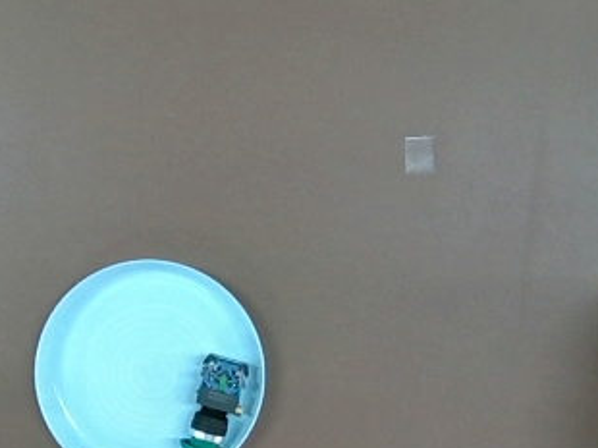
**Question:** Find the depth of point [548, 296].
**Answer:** The z-distance from the camera to point [548, 296] is 618 mm.

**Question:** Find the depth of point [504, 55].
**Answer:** The z-distance from the camera to point [504, 55] is 626 mm.

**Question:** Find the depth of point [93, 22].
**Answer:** The z-distance from the camera to point [93, 22] is 609 mm.

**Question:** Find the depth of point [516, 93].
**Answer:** The z-distance from the camera to point [516, 93] is 625 mm.

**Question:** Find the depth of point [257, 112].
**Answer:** The z-distance from the camera to point [257, 112] is 613 mm.

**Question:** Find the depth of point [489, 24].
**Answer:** The z-distance from the camera to point [489, 24] is 627 mm.

